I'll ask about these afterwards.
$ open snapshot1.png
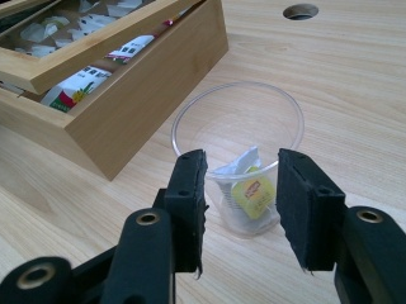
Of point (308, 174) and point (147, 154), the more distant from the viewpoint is point (147, 154).
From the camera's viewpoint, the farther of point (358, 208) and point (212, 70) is point (212, 70).
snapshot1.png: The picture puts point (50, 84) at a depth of 8 inches.
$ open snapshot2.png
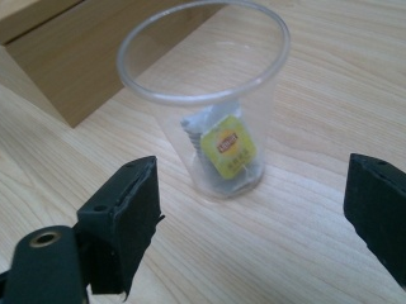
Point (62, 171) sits 8 inches from the camera.
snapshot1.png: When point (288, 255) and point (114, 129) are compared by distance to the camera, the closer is point (288, 255).
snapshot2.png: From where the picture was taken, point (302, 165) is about 7 inches away.
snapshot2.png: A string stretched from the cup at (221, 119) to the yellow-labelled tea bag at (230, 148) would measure 1 inch.
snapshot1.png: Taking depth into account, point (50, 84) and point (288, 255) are 8 inches apart.
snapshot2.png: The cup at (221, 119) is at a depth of 4 inches.
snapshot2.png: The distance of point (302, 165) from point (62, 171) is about 7 inches.
